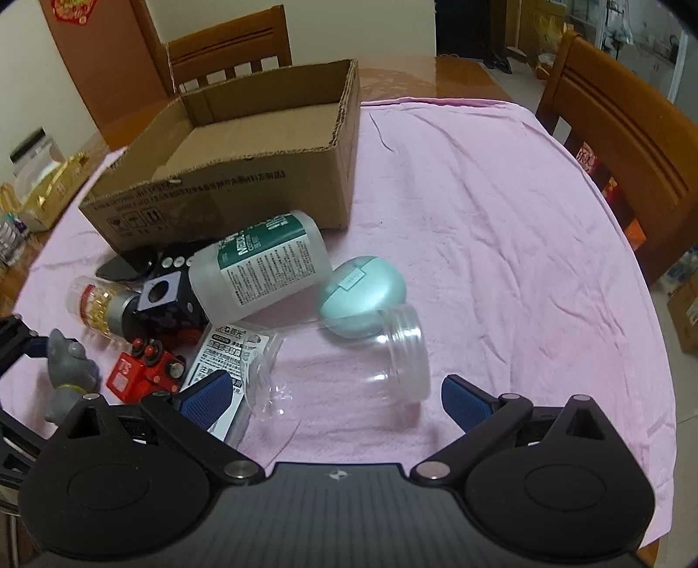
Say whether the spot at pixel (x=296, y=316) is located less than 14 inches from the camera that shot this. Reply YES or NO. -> YES
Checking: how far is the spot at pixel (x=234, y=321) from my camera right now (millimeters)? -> Around 194 millimeters
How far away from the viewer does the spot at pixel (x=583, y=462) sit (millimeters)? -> Around 47 millimeters
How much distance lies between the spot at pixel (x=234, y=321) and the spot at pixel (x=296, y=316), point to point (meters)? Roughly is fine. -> Around 0.04 meters
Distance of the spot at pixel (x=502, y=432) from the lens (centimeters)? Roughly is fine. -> Around 7 centimeters
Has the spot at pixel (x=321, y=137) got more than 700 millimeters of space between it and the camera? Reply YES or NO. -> NO
